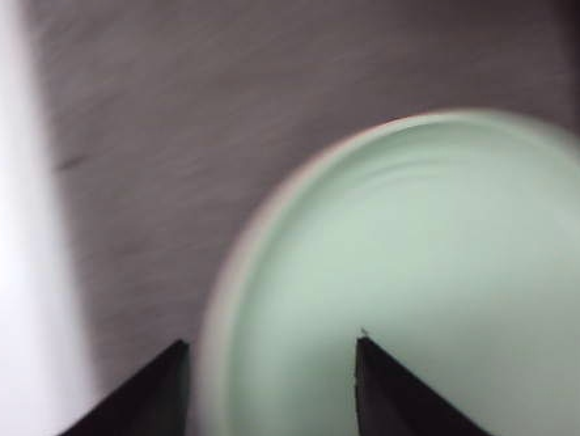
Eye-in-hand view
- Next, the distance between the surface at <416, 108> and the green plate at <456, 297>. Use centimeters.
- roughly 8.5 cm
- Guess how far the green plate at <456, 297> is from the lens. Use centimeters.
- roughly 25.4 cm
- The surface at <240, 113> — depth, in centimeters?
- roughly 24.6 cm
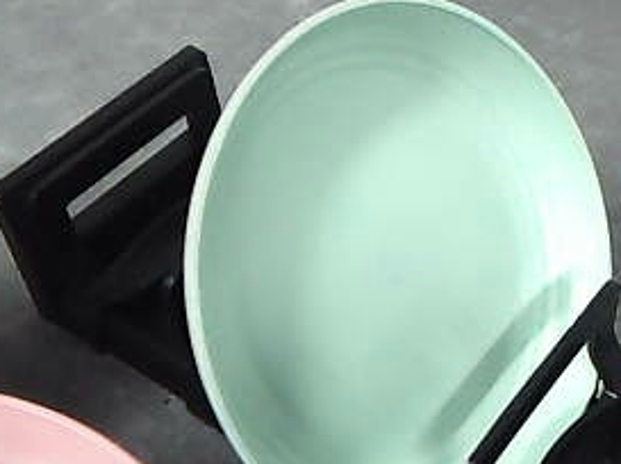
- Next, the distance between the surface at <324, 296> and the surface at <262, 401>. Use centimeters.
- roughly 4.9 cm
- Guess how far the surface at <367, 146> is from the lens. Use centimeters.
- roughly 38.3 cm
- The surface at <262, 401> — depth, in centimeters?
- roughly 33.7 cm
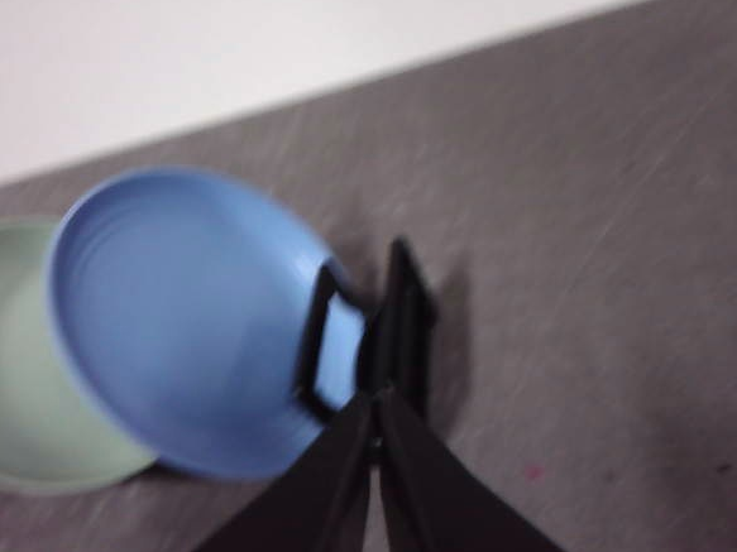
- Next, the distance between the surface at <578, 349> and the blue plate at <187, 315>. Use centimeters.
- roughly 23.7 cm
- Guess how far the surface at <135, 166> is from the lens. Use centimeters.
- roughly 76.9 cm
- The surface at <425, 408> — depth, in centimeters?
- roughly 34.5 cm
